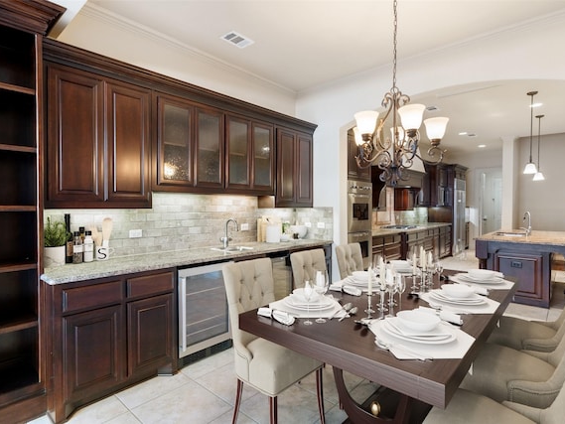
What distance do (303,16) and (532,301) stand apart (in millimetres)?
4747

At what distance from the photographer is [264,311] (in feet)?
5.96

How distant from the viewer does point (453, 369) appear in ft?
3.98

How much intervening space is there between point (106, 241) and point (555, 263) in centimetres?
783

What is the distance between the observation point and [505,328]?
7.78ft

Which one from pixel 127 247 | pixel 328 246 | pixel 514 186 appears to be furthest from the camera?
pixel 514 186

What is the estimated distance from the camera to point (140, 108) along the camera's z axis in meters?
2.77

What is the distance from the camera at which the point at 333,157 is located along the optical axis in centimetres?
441

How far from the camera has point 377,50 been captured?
3.44 meters

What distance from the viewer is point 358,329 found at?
5.30 feet

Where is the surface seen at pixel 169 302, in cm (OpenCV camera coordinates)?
(-92, 74, 265)

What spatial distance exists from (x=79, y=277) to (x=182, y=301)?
82 cm

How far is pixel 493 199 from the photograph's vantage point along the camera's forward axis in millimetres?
10365

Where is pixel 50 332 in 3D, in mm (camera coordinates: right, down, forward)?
(-1500, 775, 2082)

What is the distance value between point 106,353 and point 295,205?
269 centimetres

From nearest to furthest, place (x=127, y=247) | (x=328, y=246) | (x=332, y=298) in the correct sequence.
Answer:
(x=332, y=298)
(x=127, y=247)
(x=328, y=246)

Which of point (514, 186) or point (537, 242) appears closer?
point (537, 242)

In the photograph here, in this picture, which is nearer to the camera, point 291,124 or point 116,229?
point 116,229

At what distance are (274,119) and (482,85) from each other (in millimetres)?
2252

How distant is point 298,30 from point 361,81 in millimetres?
1339

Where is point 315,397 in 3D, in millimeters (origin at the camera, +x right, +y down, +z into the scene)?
(237, 1350, 2380)

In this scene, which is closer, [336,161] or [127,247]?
[127,247]

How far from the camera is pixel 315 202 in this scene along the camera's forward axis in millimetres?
4587
